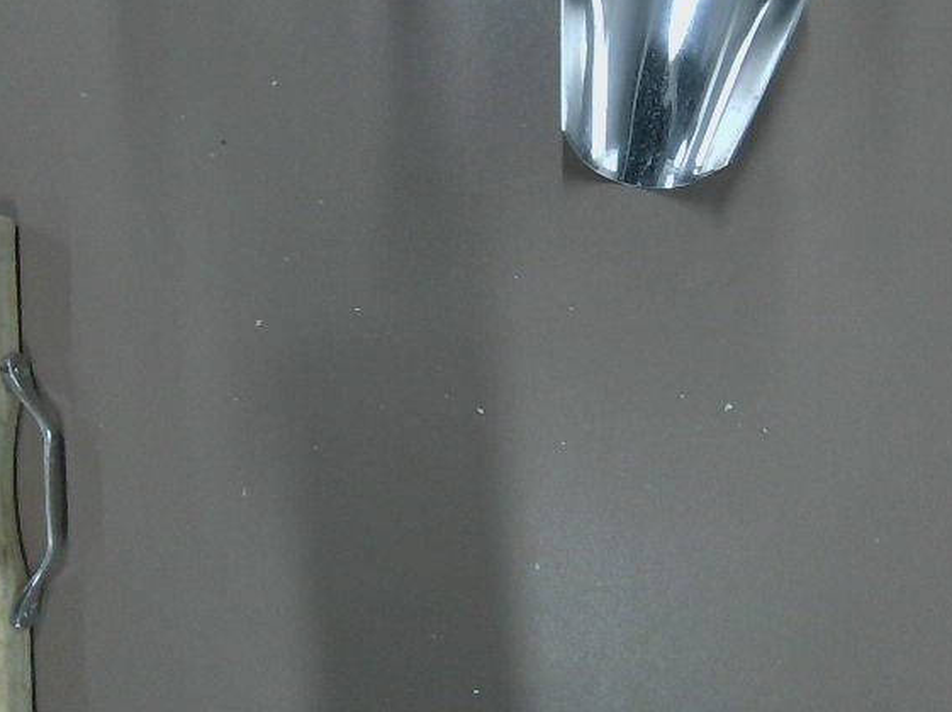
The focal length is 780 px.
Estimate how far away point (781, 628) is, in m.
0.323
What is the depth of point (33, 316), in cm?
34.6
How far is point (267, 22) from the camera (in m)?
0.338
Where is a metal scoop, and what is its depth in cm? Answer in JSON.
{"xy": [683, 34], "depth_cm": 30.1}
